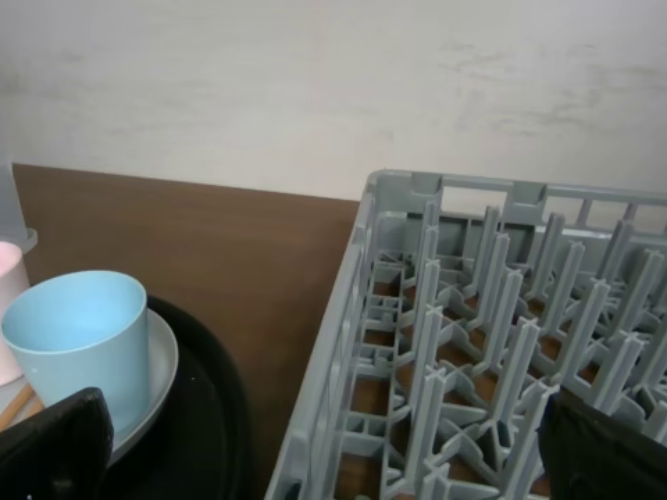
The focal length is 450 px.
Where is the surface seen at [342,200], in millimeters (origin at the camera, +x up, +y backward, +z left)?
(69, -635, -12)

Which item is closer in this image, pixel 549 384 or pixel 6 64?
pixel 549 384

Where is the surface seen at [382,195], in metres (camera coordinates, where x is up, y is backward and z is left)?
(0.053, -0.437, -0.047)

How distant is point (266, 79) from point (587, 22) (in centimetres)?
37.5

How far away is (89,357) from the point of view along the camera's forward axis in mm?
229

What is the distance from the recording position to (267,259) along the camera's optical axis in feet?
1.61

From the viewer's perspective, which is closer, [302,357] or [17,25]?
[302,357]

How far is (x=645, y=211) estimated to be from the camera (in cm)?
42.8

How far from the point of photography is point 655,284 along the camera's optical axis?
405mm

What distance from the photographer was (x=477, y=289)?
16.64 inches

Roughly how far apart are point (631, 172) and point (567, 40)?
17.8cm

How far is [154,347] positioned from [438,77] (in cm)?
43.5

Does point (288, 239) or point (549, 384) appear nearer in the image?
point (549, 384)

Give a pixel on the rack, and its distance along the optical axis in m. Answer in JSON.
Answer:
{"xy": [549, 346], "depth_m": 0.367}

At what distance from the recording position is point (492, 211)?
0.41 m

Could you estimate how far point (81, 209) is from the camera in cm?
58.8

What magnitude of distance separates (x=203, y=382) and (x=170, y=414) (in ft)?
0.10

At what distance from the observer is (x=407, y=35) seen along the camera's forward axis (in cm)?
52.7
